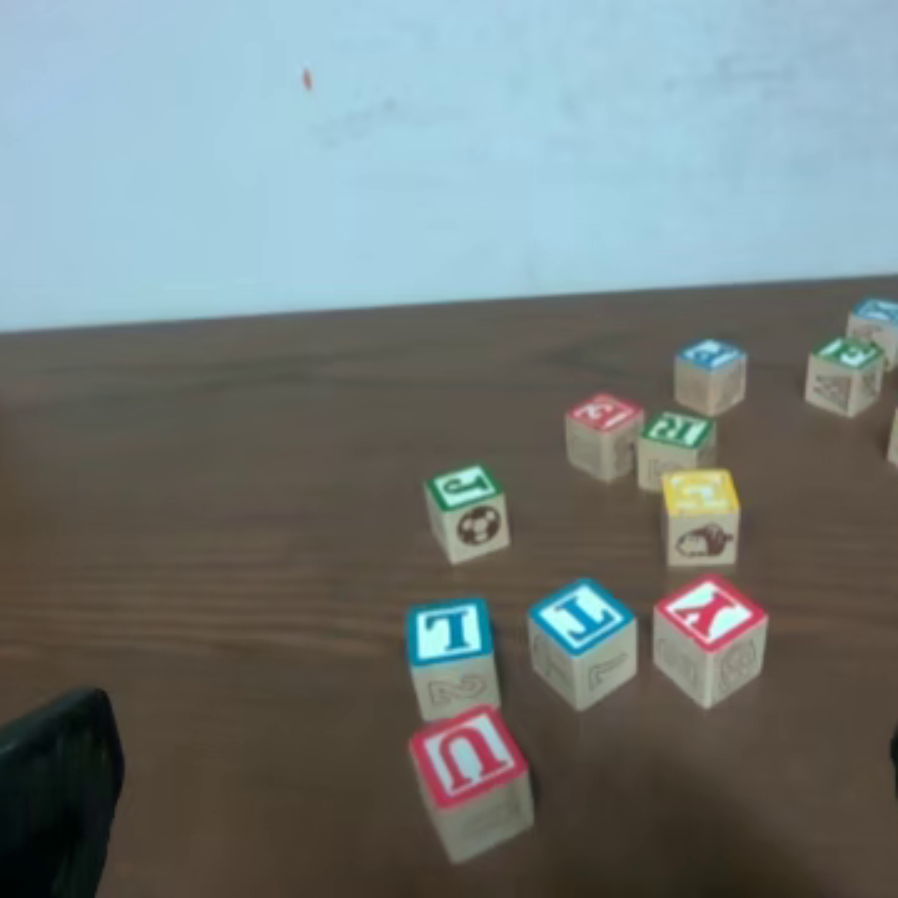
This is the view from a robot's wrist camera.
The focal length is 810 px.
### From where this photo was taken, how far away is the block at pixel (470, 762)? Round it. Reply in plain English.
Seen from the camera, the block at pixel (470, 762) lies at a depth of 10 in.

### Depth of the cube at pixel (712, 624) from the viewer? Round it. Reply in plain English.
The camera depth at the cube at pixel (712, 624) is 11 in.

### I want to know how far the block at pixel (470, 762) is from the cube at pixel (712, 624). Round it. Reply in plain English.
Taking depth into account, the block at pixel (470, 762) and the cube at pixel (712, 624) are 4 in apart.

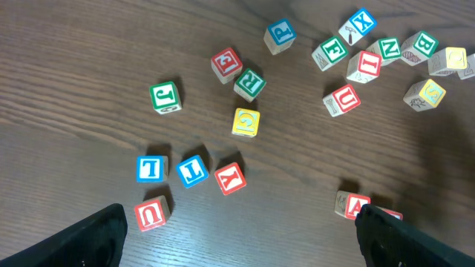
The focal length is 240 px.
### From where this photo was taken, how far away is the red-lettered block at pixel (230, 177)? Round it. Reply in plain English.
Seen from the camera, the red-lettered block at pixel (230, 177) lies at a depth of 11 in.

### Depth of the cube at pixel (330, 52) from the viewer? Round it. Reply in plain English.
The camera depth at the cube at pixel (330, 52) is 12 in.

### I want to know how far the red-lettered block at pixel (230, 177) is from the cube at pixel (330, 52). Round it. Reply in plain English.
Taking depth into account, the red-lettered block at pixel (230, 177) and the cube at pixel (330, 52) are 8 in apart.

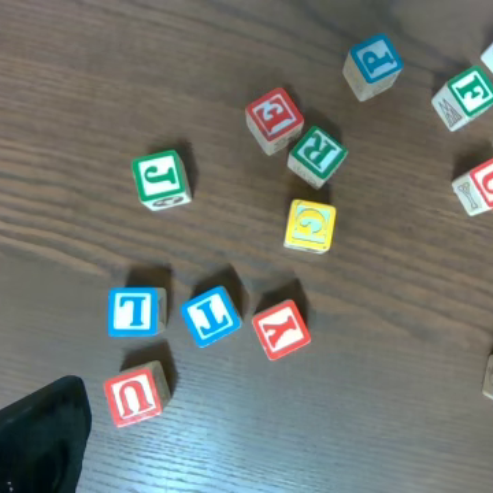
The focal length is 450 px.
### From where this photo was taken, how far away is the red-lettered block at pixel (281, 327)? Round it. Reply in plain English.
Seen from the camera, the red-lettered block at pixel (281, 327) lies at a depth of 11 in.

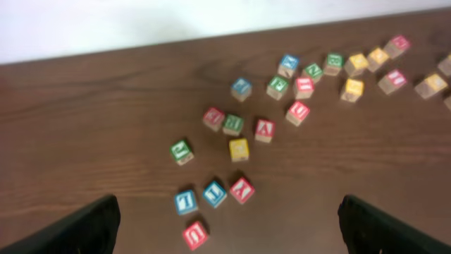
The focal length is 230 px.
### From where this photo was taken, how far away is the cube at pixel (242, 190)? Round it. Reply in plain English.
Seen from the camera, the cube at pixel (242, 190) lies at a depth of 15 in.

